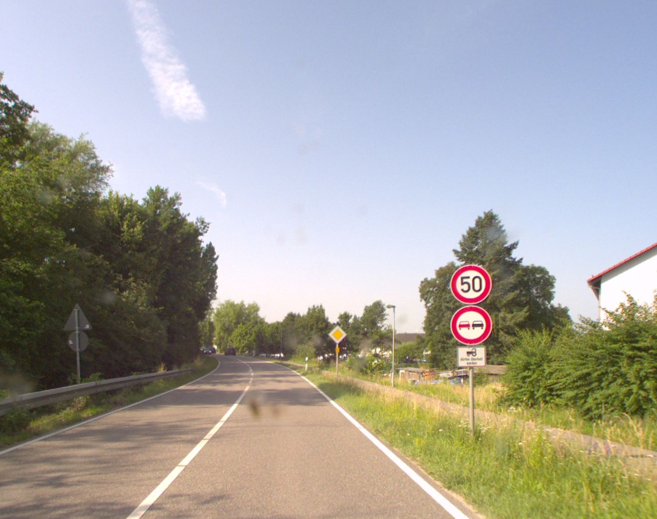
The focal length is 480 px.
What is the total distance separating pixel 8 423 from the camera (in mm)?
7489

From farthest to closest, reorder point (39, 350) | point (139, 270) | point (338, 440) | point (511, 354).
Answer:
1. point (139, 270)
2. point (39, 350)
3. point (511, 354)
4. point (338, 440)

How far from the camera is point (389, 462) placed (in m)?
6.90

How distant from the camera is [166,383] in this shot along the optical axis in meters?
20.0

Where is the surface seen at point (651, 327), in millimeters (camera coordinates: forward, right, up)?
(12057, 7383, -1660)

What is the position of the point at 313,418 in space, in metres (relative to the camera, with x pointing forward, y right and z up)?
(10.82, -0.40, -3.68)

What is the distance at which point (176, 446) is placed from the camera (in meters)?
7.39

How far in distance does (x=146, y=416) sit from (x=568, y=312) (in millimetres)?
64804

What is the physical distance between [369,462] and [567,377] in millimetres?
8176

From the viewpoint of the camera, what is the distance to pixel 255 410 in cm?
1240

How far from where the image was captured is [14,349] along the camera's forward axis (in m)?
17.4

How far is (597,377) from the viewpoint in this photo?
1186 centimetres

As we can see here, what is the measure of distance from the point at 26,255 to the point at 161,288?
18.6 meters

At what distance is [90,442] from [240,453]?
2.98 m

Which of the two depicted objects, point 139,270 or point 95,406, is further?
point 139,270

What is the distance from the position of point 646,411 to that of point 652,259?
2886cm

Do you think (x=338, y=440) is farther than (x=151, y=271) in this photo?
No

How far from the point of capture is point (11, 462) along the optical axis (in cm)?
599

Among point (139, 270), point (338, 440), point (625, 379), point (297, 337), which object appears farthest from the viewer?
point (297, 337)

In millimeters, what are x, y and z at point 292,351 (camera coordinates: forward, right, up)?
(72752, -5948, -14033)

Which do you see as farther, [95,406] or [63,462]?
[95,406]

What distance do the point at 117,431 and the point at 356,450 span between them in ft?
16.0

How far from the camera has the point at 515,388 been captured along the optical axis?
15.1 metres
